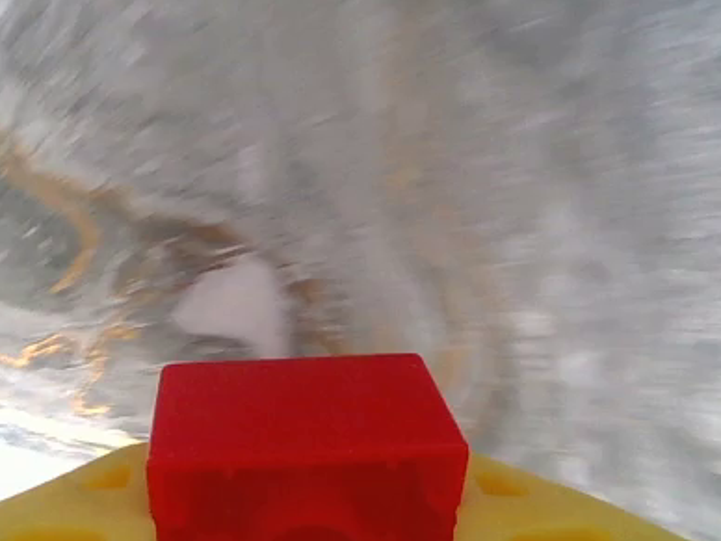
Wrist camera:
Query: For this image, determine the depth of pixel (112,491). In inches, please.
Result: 3 in
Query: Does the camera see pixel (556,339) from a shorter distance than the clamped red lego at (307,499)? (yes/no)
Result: No
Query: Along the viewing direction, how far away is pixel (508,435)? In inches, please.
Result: 6 in
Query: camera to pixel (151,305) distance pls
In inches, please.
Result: 5 in
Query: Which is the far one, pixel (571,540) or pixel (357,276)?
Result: Pixel (357,276)
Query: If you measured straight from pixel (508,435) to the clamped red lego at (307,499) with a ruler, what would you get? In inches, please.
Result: 3 in
